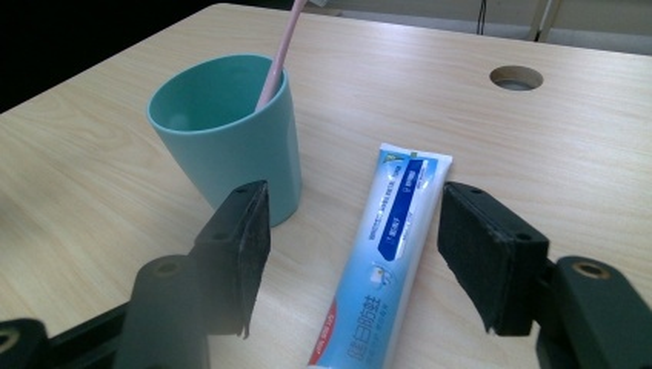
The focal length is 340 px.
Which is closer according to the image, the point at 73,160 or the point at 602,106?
the point at 602,106

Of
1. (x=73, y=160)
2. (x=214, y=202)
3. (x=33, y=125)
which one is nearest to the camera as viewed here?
(x=214, y=202)

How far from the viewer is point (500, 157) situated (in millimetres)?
269

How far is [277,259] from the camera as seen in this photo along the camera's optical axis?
0.23 metres

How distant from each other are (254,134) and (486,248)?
140 millimetres

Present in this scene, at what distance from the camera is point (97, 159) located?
33.8cm

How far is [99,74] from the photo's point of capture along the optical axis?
475 millimetres

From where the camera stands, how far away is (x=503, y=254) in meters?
0.06

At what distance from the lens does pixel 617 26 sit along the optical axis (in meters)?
1.10

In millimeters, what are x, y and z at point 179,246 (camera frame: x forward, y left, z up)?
(248, 109, -47)

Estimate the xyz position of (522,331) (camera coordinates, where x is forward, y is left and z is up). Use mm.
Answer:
(71, -42, -31)

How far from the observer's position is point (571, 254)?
0.683ft

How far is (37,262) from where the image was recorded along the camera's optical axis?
0.26m

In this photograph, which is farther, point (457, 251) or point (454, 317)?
point (454, 317)

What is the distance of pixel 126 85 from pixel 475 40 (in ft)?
1.47

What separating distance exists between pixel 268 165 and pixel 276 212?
4.8 centimetres

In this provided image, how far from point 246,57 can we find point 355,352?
19.2 centimetres
